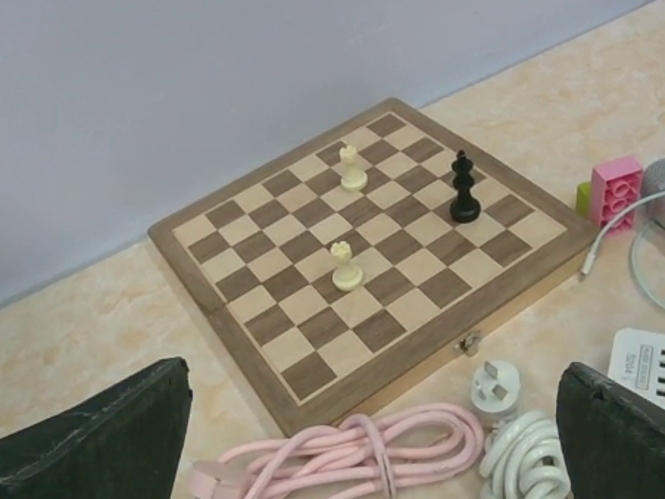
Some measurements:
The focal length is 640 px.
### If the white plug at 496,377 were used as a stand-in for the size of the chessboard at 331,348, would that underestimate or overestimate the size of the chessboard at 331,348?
underestimate

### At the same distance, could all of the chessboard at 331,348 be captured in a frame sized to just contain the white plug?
no

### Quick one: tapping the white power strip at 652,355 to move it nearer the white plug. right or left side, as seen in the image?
right

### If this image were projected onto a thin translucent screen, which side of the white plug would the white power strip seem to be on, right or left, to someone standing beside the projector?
right

